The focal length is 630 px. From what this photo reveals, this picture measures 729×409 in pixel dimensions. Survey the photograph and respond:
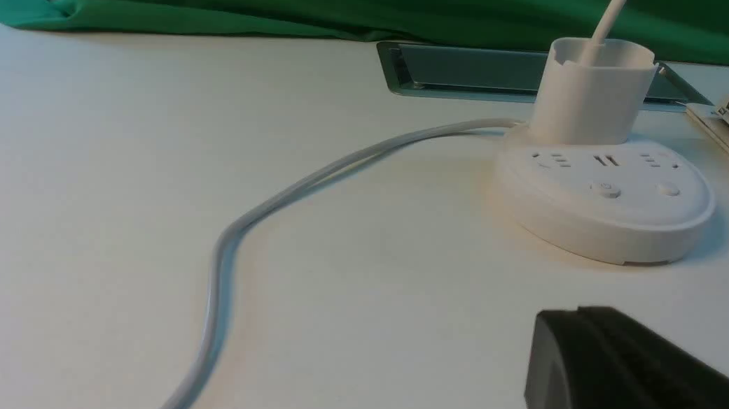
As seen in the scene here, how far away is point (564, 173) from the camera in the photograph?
1.278ft

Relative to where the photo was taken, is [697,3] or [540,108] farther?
[697,3]

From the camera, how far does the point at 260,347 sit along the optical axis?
0.985 ft

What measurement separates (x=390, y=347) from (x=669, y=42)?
0.48 metres

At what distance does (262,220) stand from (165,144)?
10.7 cm

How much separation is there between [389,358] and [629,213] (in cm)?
16.7

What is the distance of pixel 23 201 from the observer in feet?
1.20

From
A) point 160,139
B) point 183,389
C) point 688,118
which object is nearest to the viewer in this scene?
point 183,389

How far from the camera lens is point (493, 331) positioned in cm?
32.4

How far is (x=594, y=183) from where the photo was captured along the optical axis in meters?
0.38

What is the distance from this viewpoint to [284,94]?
50.7cm

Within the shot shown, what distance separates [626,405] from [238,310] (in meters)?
0.25

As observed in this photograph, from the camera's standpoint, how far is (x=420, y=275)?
1.156 feet

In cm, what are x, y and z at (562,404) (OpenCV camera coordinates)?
(2.7, 2.8, 8.9)

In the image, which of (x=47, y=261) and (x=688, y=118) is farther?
(x=688, y=118)

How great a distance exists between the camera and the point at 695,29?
0.63 meters

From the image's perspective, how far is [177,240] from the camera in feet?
1.16

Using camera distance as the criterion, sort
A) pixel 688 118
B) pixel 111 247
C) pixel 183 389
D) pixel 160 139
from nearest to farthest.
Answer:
pixel 183 389 → pixel 111 247 → pixel 160 139 → pixel 688 118

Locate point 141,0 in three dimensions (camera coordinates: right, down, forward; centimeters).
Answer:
(-20.8, -19.1, 58.3)

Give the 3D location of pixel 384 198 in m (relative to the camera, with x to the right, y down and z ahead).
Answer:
(0.013, -0.004, 0.406)

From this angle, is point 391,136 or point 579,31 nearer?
point 391,136

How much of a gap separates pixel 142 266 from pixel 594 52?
0.961 ft

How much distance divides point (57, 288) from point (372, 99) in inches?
11.28
